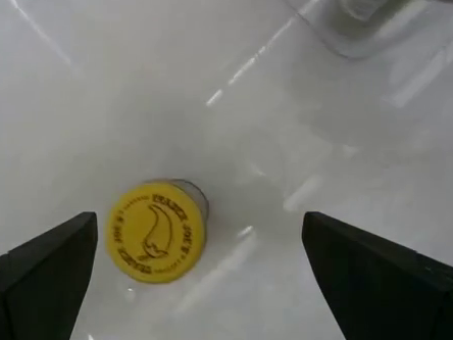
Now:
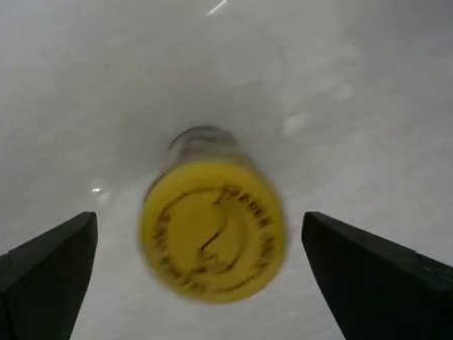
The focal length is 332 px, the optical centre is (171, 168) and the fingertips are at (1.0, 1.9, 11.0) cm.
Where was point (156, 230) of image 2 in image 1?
[114, 227]
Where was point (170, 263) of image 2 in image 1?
[125, 252]
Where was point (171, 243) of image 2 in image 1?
[124, 238]
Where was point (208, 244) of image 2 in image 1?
[148, 237]
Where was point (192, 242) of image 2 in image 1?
[137, 236]
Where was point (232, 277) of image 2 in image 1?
[167, 259]
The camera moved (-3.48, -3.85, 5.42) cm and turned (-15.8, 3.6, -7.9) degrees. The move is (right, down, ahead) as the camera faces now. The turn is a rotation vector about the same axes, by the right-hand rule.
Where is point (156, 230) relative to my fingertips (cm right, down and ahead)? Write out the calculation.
In image 1: (114, 227)
Lens distortion: small
Corrected for the turn = (114, 227) rotated by (15.8, -3.6, 7.9) degrees = (91, 125)
Parallax in y = 125 - 230 = -105 px
Pixels from centre = 125 - 168 = -43 px
Depth = (focal length * move down - pixels from centre * move ahead) / parallax = (332 * (-3.85) - (-43) * 5.42) / (-105) = (-1278.2 - (-233.06)) / (-105) = -1045.14 / (-105) = 10.0 cm
Right of the camera = (x - centre x) * depth / focal length = (156 - 171) * 10.0 / 332 = -0.5 cm
Down from the camera = (y - centre y) * depth / focal length = (230 - 168) * 10.0 / 332 = 1.9 cm
Offset = (right, down, depth) - fingertips = (-0.5, 1.9, 10.0) - (1.0, 1.9, 11.0) = (-1.5, 0.0, -1.0) cm
Would the fingertips close on that exact spot? yes
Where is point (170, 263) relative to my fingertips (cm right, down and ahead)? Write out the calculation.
In image 1: (125, 252)
Lens distortion: small
Corrected for the turn = (125, 252) rotated by (15.8, -3.6, 7.9) degrees = (100, 151)
Parallax in y = 151 - 263 = -112 px
Pixels from centre = 151 - 168 = -17 px
Depth = (focal length * move down - pixels from centre * move ahead) / parallax = (332 * (-3.85) - (-17) * 5.42) / (-112) = (-1278.2 - (-92.14)) / (-112) = -1186.06 / (-112) = 10.6 cm
Right of the camera = (x - centre x) * depth / focal length = (170 - 171) * 10.6 / 332 = 0.0 cm
Down from the camera = (y - centre y) * depth / focal length = (263 - 168) * 10.6 / 332 = 3.0 cm
Offset = (right, down, depth) - fingertips = (0.0, 3.0, 10.6) - (1.0, 1.9, 11.0) = (-1.0, 1.1, -0.4) cm
Would the fingertips close on that exact spot? yes
